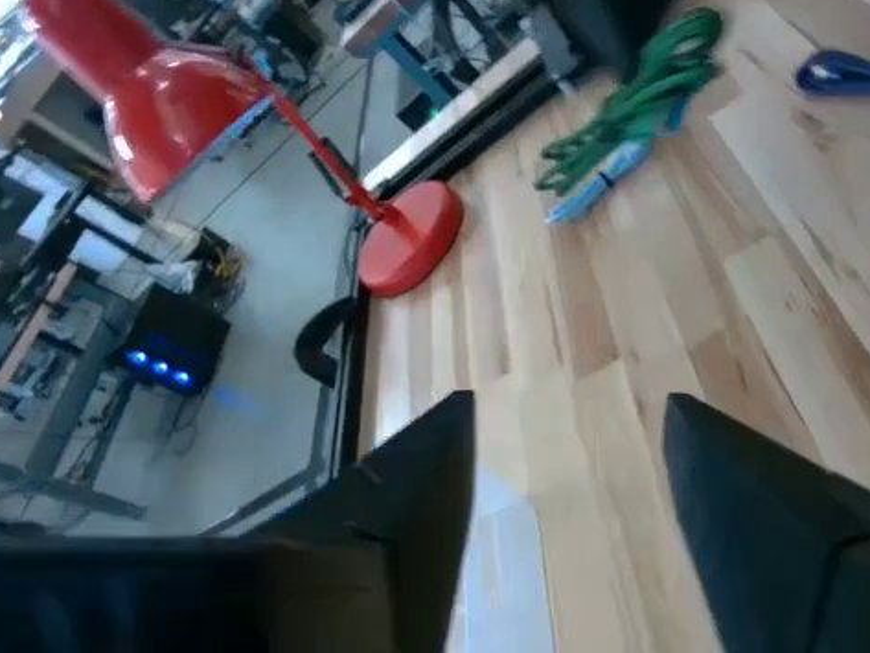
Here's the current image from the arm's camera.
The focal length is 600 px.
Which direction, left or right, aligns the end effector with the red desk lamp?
left

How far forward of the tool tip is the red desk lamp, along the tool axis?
320mm

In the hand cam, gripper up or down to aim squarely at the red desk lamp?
up

